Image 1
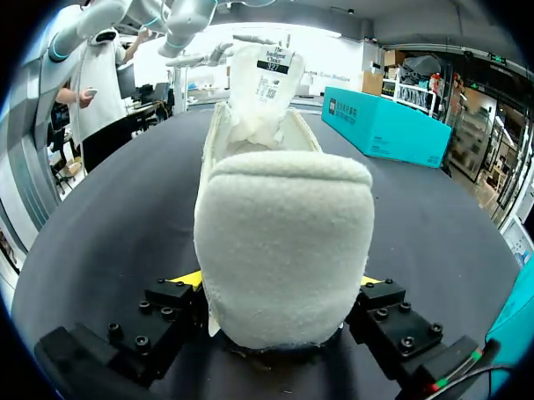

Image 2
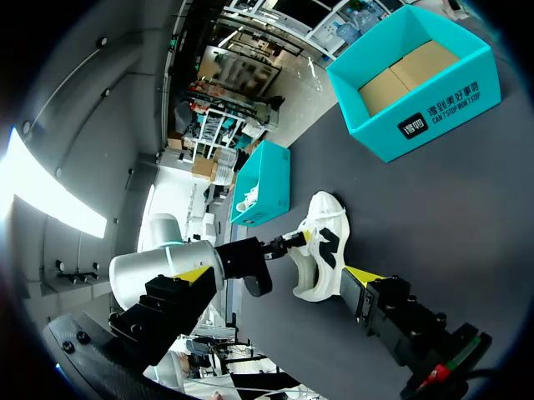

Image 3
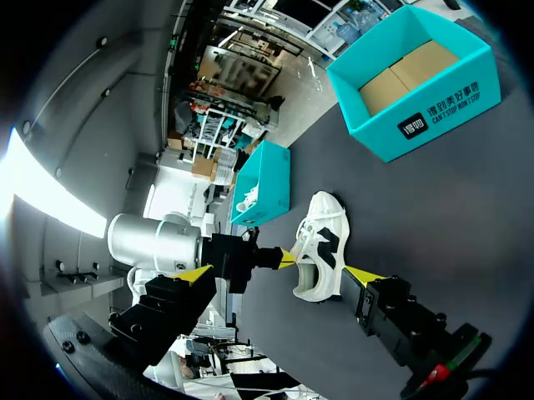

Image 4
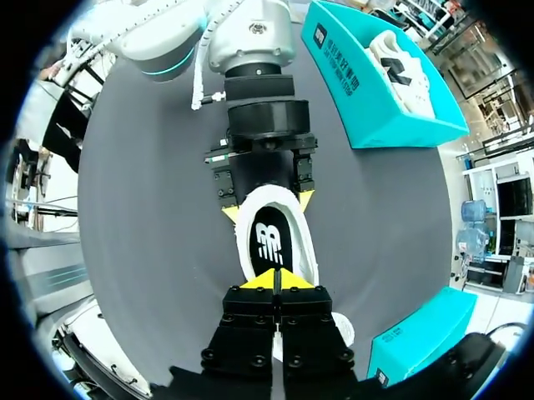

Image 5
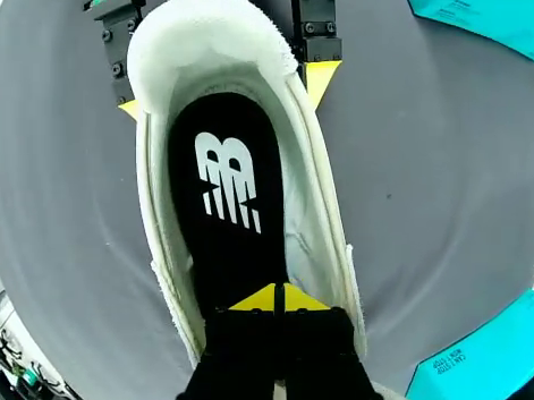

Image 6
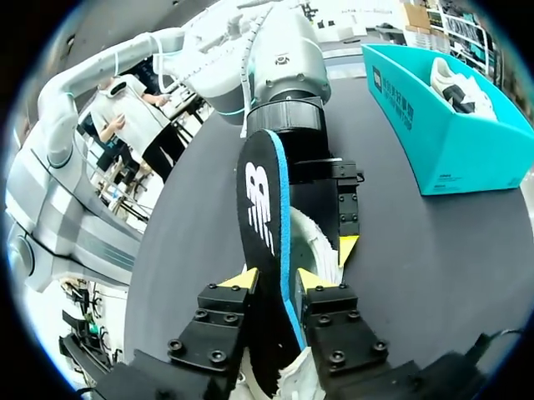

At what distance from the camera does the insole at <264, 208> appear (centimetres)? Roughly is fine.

10

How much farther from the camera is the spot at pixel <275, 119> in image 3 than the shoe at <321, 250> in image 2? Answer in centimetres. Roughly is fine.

289

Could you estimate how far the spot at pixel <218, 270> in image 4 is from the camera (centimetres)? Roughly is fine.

25

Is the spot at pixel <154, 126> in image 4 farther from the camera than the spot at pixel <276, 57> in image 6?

yep

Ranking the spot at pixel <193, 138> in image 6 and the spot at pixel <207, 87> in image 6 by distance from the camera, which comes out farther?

spot at pixel <193, 138> in image 6

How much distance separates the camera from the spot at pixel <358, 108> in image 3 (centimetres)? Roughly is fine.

35

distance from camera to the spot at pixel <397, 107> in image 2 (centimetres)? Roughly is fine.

20

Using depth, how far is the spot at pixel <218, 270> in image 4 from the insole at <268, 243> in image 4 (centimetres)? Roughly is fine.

10

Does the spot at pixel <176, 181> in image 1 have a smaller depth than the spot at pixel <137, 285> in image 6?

yep

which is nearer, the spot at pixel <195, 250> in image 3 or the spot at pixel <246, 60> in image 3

spot at pixel <195, 250> in image 3

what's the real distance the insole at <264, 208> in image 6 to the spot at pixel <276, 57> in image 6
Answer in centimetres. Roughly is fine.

18

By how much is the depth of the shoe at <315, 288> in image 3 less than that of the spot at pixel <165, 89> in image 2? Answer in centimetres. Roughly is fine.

225

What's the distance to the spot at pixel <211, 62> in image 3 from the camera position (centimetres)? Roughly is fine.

358

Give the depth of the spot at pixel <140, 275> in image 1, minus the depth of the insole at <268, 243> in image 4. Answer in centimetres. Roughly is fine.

-10

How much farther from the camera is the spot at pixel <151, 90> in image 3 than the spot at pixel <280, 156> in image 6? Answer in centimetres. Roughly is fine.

215

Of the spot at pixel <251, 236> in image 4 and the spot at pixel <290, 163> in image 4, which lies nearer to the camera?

spot at pixel <251, 236> in image 4

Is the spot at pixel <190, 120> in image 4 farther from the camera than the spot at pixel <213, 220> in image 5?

yep

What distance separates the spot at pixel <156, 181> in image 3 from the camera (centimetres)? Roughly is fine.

423

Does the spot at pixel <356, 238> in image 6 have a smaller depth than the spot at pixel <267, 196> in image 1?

nope

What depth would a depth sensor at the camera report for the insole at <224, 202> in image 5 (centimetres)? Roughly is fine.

13

